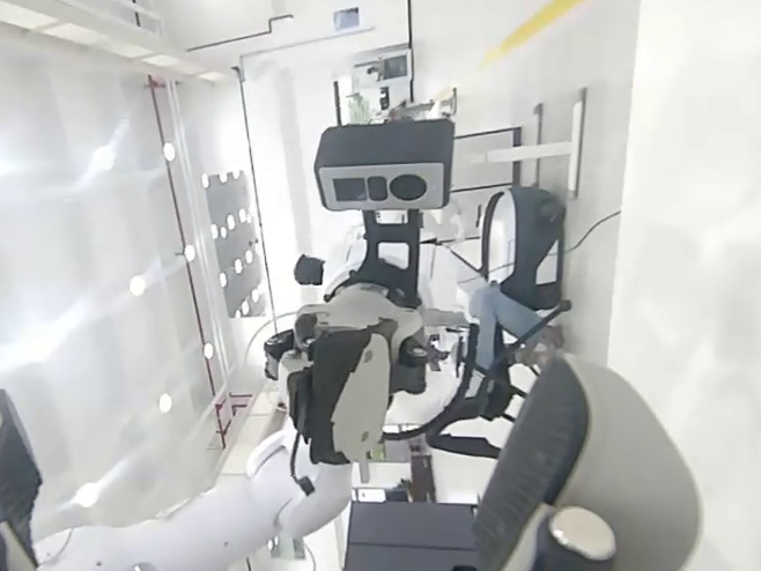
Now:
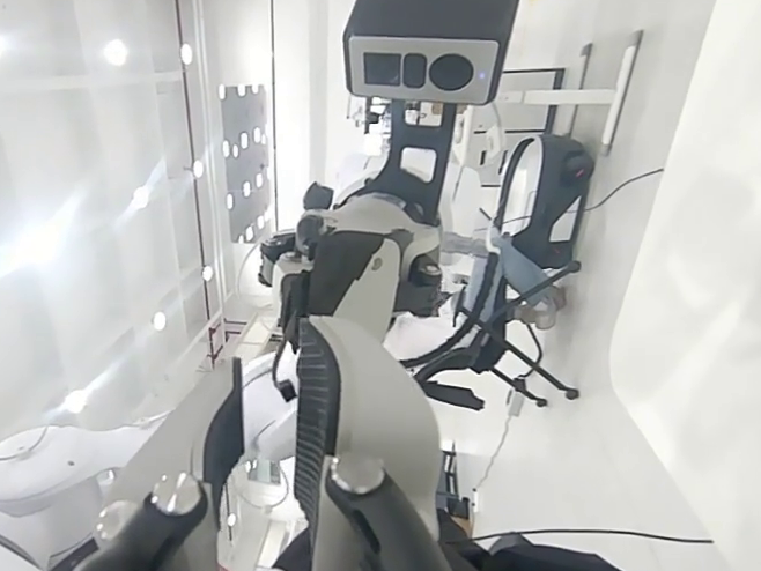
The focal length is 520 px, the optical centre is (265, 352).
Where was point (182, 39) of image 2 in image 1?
[163, 140]
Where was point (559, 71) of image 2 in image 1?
[516, 129]
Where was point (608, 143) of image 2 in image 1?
[574, 189]
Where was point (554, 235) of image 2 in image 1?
[540, 278]
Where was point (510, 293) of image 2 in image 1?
[507, 338]
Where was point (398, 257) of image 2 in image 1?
[386, 346]
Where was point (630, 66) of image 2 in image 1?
[581, 119]
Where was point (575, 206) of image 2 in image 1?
[554, 249]
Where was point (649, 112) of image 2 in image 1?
[605, 157]
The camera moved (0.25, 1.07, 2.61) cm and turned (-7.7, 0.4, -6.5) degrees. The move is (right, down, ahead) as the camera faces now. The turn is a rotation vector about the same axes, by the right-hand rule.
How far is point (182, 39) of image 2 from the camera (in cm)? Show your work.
In image 1: (163, 140)
Lens distortion: small
With the camera's turn undone = (163, 140) rotated by (7.7, -0.4, 6.5) degrees = (183, 42)
Parallax in y = 42 - 39 = 3 px, too small to triangulate
Depth by eye ≈ 604.6 cm
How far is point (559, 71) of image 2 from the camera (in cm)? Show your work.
In image 1: (516, 129)
Lens distortion: small
With the camera's turn undone = (516, 129) rotated by (7.7, -0.4, 6.5) degrees = (557, 75)
Parallax in y = 75 - 71 = 4 px, too small to triangulate
Depth by eye ≈ 306.2 cm
